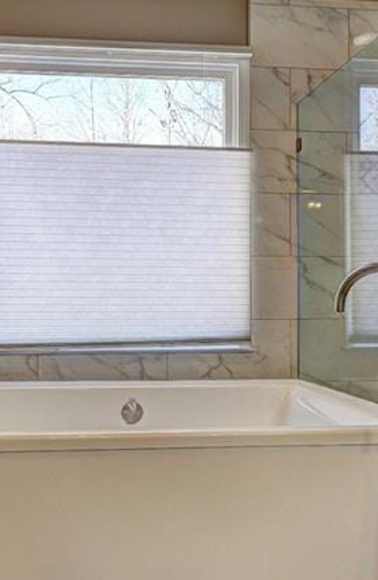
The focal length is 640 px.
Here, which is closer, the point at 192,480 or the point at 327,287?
the point at 192,480

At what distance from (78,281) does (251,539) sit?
1482 mm

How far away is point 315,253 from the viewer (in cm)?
286

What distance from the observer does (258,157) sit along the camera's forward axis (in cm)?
301

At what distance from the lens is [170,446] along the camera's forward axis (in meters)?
1.59

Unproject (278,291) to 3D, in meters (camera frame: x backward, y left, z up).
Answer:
(-2.99, -0.41, -0.01)

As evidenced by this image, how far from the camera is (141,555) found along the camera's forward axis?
1599 mm

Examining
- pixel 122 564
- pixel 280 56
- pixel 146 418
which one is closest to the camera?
pixel 122 564

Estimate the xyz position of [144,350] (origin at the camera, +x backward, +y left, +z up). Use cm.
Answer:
(-283, 20, -27)

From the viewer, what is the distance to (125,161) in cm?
287

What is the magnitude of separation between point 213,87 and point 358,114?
74 centimetres

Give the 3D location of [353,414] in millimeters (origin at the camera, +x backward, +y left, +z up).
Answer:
(-2015, -513, -392)

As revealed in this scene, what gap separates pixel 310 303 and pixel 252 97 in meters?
0.96

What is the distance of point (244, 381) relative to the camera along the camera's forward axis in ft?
9.20

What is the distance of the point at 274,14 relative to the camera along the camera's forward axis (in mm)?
3061

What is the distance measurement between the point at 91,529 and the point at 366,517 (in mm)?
734

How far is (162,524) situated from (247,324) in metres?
1.44

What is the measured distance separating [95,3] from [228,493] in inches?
88.4

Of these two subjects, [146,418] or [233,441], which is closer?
[233,441]

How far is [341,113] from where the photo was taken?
8.88 ft

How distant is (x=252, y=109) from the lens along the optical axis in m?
3.01

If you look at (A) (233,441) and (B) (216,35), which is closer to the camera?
(A) (233,441)

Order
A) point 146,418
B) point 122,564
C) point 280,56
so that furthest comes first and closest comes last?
1. point 280,56
2. point 146,418
3. point 122,564
